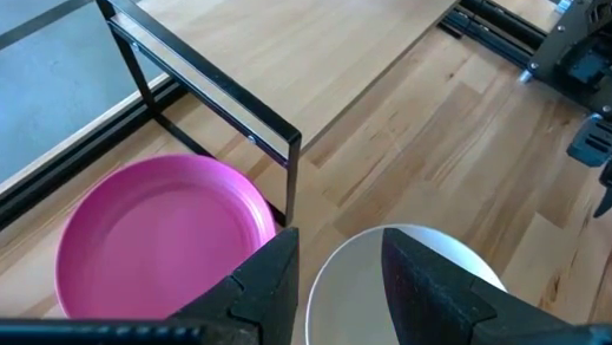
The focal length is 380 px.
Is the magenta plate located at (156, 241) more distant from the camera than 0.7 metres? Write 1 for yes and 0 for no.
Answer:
0
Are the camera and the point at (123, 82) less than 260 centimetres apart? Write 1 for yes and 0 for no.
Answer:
1
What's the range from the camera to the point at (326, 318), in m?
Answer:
0.348 metres.
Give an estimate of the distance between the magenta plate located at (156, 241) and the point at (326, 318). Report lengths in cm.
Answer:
18.0 centimetres.
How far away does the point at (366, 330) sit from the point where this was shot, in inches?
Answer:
14.0 inches.
